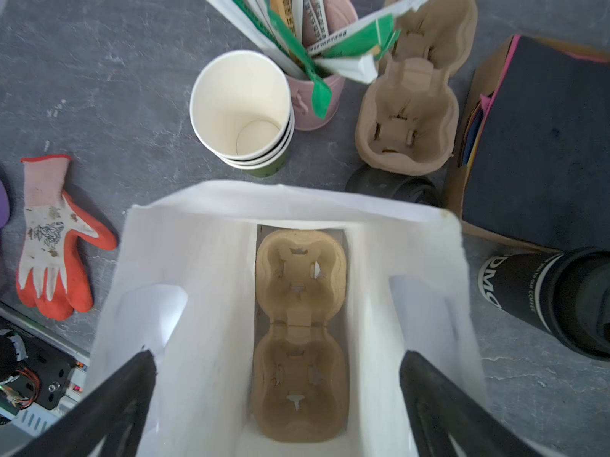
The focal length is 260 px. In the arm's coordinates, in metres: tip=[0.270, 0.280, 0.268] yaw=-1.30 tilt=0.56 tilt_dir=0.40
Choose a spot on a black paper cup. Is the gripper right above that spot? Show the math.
Black paper cup: at (571, 292)
Spot straight below the gripper: (290, 280)
Offset right in the picture ≈ 0.237 m
Offset up in the picture ≈ 0.008 m (as if seen from straight overhead; perspective puts the point's pixel below the landing spot)
Picture right, in the arm's axes = (cos(yaw), sin(yaw)) = (cos(-1.30), sin(-1.30)) = (0.267, -0.964)
Picture up, in the arm's axes = (-sin(yaw), cos(yaw)) = (0.964, 0.267)
Move = offset right × picture right + offset up × picture up = 0.237 × (0.267, -0.964) + 0.008 × (0.964, 0.267) = (0.071, -0.226) m
New position = tip + move = (0.270, 0.280) + (0.071, -0.226) = (0.341, 0.054) m
Distance to move = √(0.071² + (-0.226)²) = 0.237 m
Lined up (within 0.02 m)? 0.237 ≥ 0.02, so no
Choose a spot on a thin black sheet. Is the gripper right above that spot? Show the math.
Thin black sheet: at (553, 183)
Spot straight below the gripper: (290, 280)
Offset right in the picture ≈ 0.288 m
Offset up in the picture ≈ 0.109 m
Picture right, in the arm's axes = (cos(yaw), sin(yaw)) = (cos(-1.30), sin(-1.30)) = (0.267, -0.964)
Picture up, in the arm's axes = (-sin(yaw), cos(yaw)) = (0.964, 0.267)
Move = offset right × picture right + offset up × picture up = 0.288 × (0.267, -0.964) + 0.109 × (0.964, 0.267) = (0.182, -0.249) m
New position = tip + move = (0.270, 0.280) + (0.182, -0.249) = (0.452, 0.031) m
Distance to move = √(0.182² + (-0.249)²) = 0.308 m
Lined up (within 0.02 m)? 0.308 ≥ 0.02, so no
